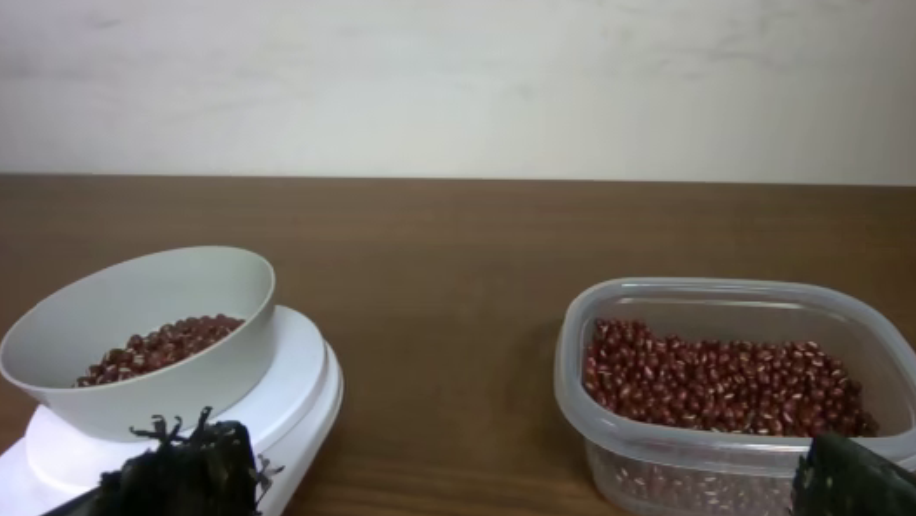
| lateral correction for the scale at x=53, y=464 | 0.22 metres left |
| Vertical gripper aim correction toward the scale at x=53, y=464 (wrist cam) | down |
| jaw tip to the bowl at x=173, y=285 distance | 0.32 metres |
| the scale at x=53, y=464 distance to camera | 0.26 metres |
